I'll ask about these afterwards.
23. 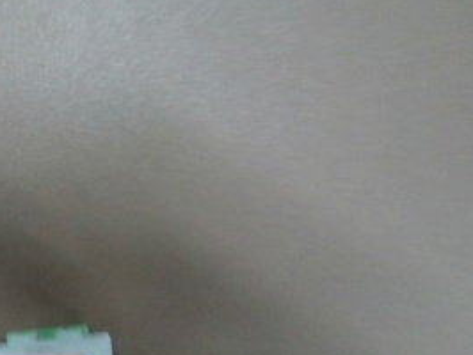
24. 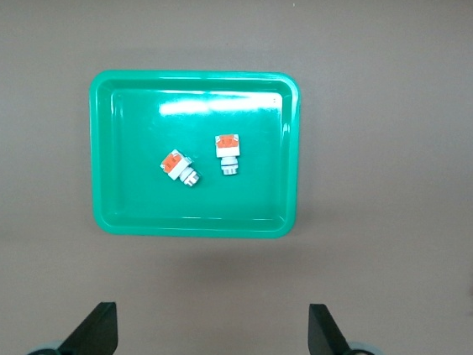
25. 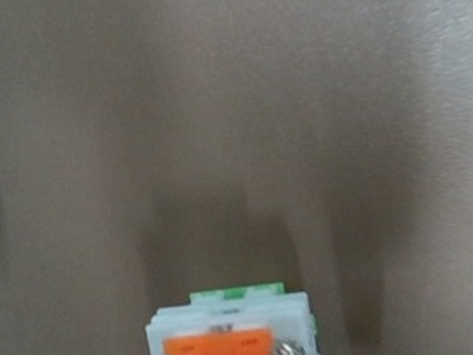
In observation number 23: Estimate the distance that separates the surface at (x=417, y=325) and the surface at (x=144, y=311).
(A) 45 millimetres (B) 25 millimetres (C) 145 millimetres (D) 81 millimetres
D

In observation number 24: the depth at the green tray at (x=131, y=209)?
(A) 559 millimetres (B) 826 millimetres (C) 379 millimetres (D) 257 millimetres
A

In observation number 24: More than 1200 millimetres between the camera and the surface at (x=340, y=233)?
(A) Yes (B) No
B

